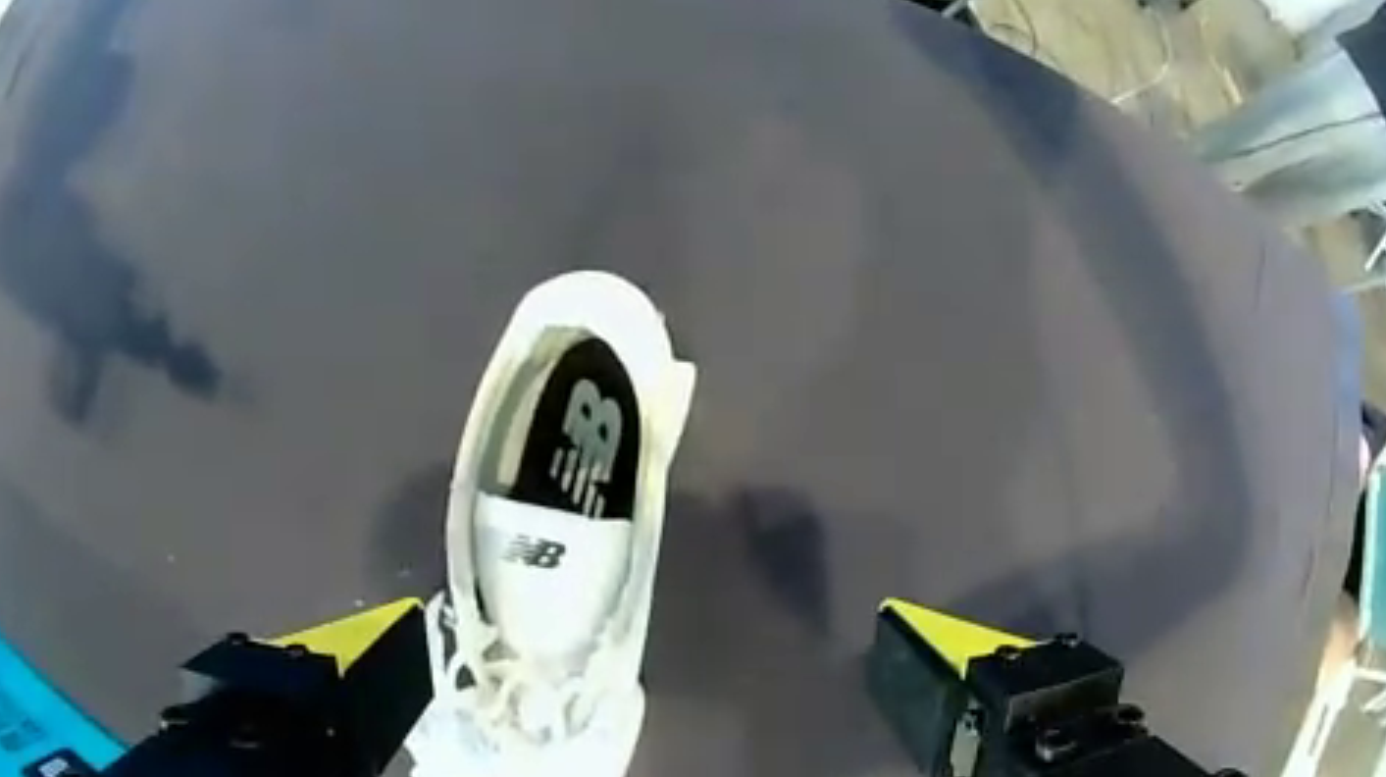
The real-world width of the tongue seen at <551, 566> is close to 0.050 m.
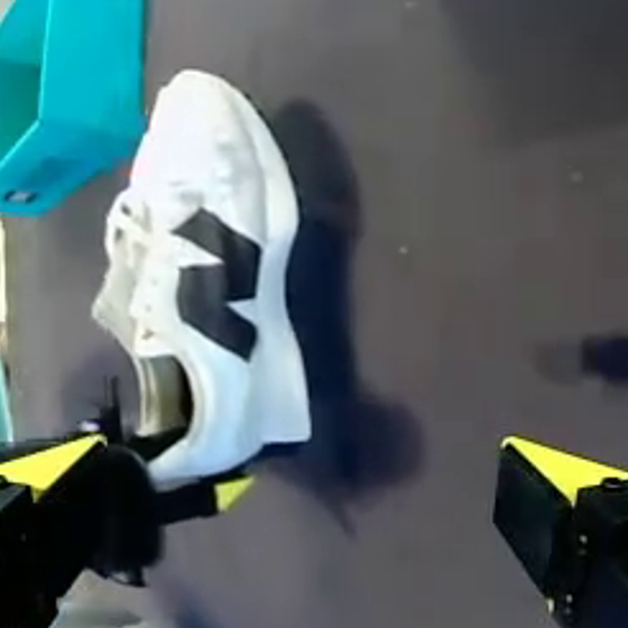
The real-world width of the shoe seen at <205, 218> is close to 0.123 m.
